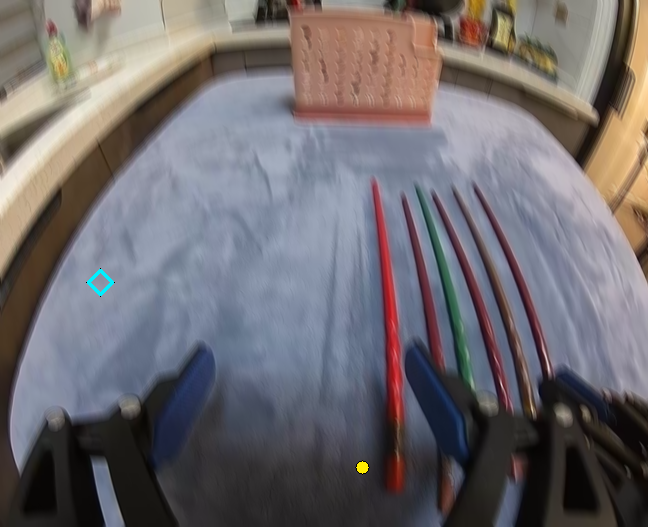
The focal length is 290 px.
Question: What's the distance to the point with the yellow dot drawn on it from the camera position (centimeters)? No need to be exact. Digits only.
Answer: 12

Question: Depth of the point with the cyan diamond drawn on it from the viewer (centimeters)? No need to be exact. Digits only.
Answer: 18

